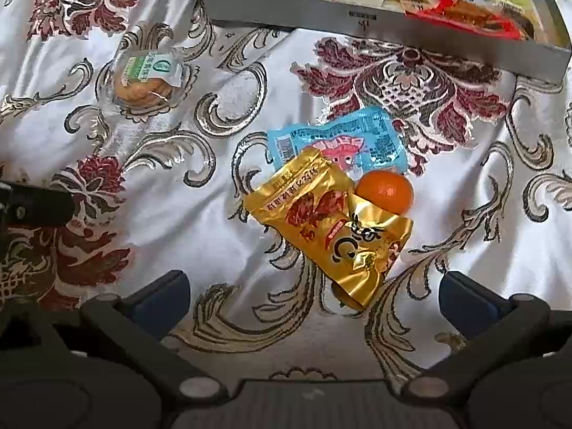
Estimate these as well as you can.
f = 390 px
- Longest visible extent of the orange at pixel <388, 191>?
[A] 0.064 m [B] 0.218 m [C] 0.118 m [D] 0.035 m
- [D] 0.035 m
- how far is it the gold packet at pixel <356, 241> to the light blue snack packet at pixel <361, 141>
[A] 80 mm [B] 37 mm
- [A] 80 mm
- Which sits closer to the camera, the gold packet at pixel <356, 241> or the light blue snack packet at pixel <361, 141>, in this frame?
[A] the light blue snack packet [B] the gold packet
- [B] the gold packet
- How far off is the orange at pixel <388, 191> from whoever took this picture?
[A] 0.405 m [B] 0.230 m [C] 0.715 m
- [B] 0.230 m
